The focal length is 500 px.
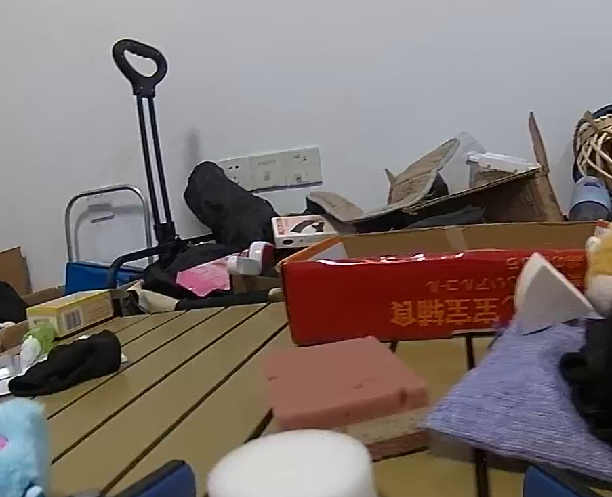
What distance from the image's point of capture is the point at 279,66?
119.3 centimetres

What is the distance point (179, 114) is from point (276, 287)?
743 millimetres

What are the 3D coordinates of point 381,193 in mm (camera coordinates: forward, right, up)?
(1154, 172, 128)

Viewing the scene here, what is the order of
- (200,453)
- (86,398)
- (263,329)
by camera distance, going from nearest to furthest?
(200,453) < (86,398) < (263,329)

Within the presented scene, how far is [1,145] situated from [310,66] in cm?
104.2

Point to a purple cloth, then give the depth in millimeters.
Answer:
[530, 413], 185 millimeters

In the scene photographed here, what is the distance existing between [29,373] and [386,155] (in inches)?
36.23

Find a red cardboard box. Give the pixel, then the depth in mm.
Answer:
[427, 292], 382 mm

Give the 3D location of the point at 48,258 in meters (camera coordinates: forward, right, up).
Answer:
(1.418, -0.797, 0.001)

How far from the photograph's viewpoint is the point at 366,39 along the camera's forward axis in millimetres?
1132

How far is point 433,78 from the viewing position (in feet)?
3.602

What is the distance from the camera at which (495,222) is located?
0.721 metres

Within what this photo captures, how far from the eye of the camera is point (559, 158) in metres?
1.035

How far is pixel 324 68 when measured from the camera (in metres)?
1.163

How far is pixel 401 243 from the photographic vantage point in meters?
0.610

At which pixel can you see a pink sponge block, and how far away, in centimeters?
(343, 391), 22.2 centimeters

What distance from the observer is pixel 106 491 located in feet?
0.704

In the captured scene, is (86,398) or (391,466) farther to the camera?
(86,398)

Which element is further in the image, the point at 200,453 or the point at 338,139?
the point at 338,139

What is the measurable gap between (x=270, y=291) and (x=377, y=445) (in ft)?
1.568
